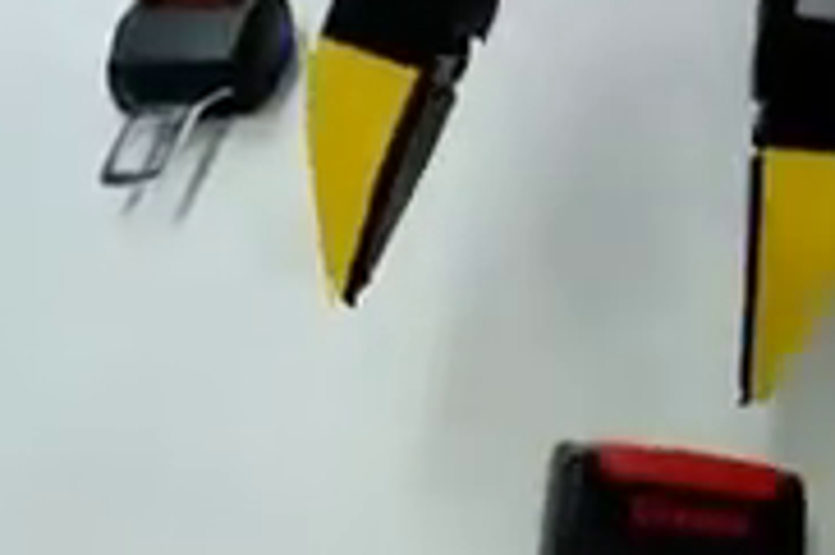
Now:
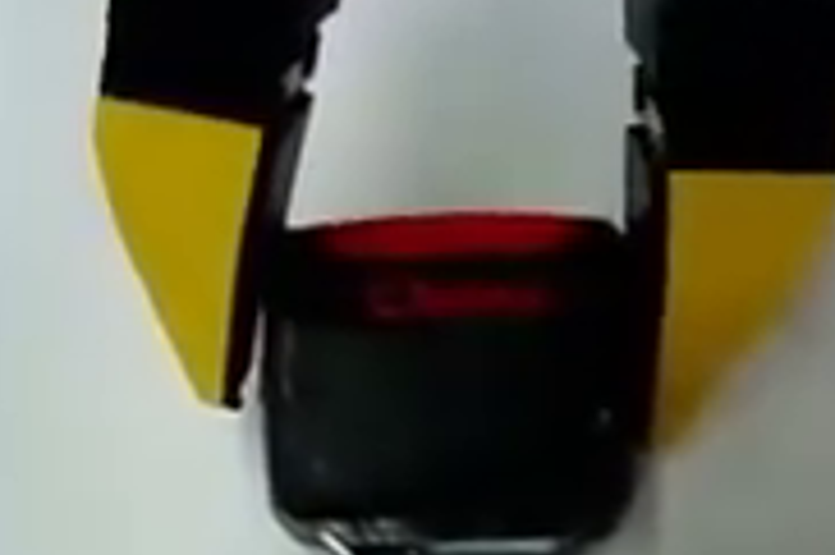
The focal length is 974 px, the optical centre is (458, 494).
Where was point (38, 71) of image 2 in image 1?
out of view
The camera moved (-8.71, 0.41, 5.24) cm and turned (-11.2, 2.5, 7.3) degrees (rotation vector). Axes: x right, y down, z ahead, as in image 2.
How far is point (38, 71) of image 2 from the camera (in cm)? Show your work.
Same point in image 1: out of view, so can't triangulate
Estimated depth ≈ 17.1 cm
